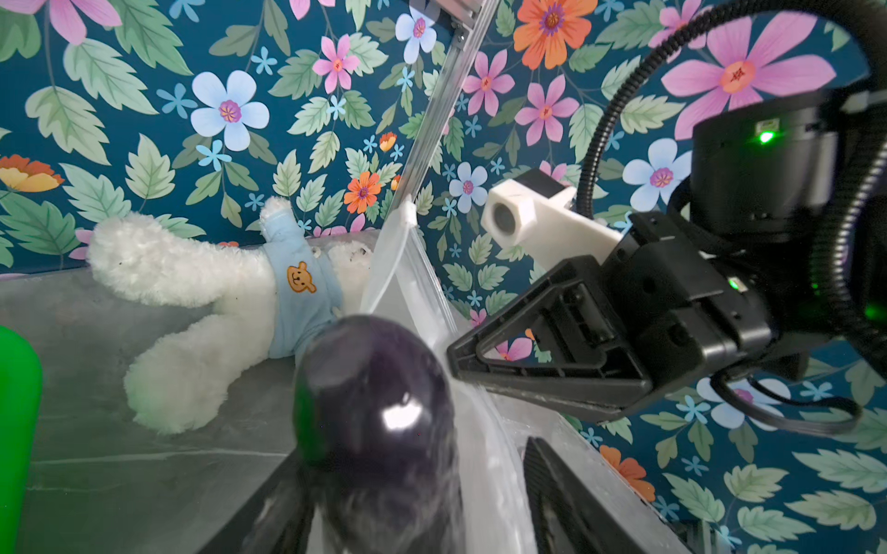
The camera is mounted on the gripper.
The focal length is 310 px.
Operator: How far should you strafe to line up with the blue shirt located at 301,298? No need to be exact. Use a full sentence.
Robot: The left/right gap between the gripper fingers and the blue shirt located at 301,298 measures 139 millimeters left.
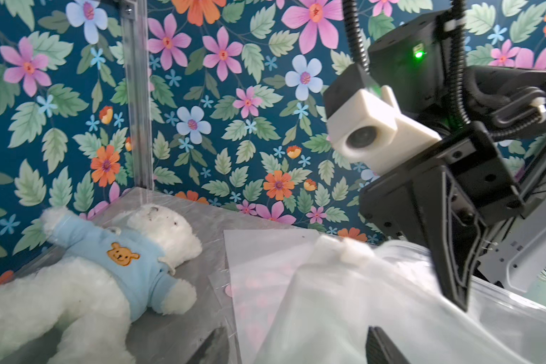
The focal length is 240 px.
Operator: How far should you strafe to line up with the white plush bear located at 126,263? No need to be exact. Use a full sentence.
Robot: The left/right gap between the gripper fingers and the white plush bear located at 126,263 measures 240 millimeters left.
